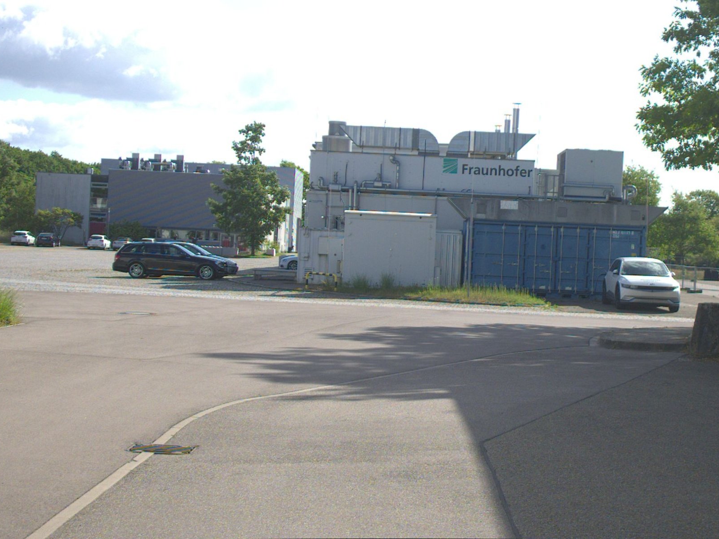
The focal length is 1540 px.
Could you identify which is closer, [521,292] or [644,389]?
[644,389]

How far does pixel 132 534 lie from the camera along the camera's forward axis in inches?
335

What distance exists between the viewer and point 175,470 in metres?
11.1

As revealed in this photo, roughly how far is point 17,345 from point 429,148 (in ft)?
149

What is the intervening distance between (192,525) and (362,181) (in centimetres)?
5034

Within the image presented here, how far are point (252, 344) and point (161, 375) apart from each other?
5069 mm

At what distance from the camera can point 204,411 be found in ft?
47.9

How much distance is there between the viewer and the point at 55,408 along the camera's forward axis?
553 inches

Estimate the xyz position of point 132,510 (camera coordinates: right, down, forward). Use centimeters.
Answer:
(-135, 143, 921)

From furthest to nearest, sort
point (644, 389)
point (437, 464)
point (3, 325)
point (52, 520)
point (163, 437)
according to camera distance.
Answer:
point (3, 325)
point (644, 389)
point (163, 437)
point (437, 464)
point (52, 520)

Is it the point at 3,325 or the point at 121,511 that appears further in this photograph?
the point at 3,325

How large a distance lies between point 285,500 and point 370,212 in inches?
1668

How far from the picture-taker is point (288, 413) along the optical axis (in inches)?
568

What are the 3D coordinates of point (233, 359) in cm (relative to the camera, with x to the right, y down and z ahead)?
(-165, 116, 2008)

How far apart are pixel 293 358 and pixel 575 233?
32.7 m

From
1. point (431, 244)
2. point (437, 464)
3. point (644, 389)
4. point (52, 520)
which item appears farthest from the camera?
point (431, 244)

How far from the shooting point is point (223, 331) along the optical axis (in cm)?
2511

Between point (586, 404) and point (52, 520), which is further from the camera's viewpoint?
point (586, 404)

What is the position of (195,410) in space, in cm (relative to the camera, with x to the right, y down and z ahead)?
(-155, 133, 1455)

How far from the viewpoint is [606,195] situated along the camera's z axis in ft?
190

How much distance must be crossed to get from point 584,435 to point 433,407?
2.62m

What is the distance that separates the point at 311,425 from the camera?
13.6 meters

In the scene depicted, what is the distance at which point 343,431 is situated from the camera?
13.1m
